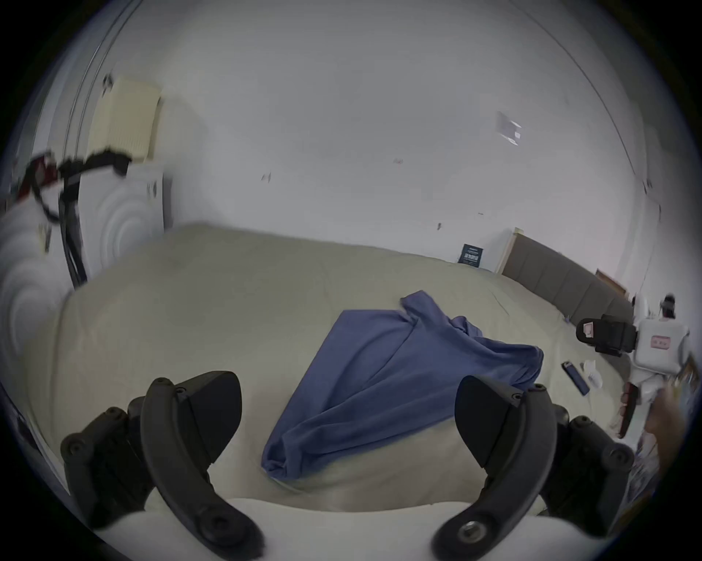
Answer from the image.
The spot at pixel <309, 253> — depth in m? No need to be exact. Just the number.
0.81

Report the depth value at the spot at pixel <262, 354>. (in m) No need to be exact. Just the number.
0.33

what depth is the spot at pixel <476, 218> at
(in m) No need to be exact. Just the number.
1.11

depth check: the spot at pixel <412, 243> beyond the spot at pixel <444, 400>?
yep

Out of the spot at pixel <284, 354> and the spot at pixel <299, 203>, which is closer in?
spot at pixel <284, 354>

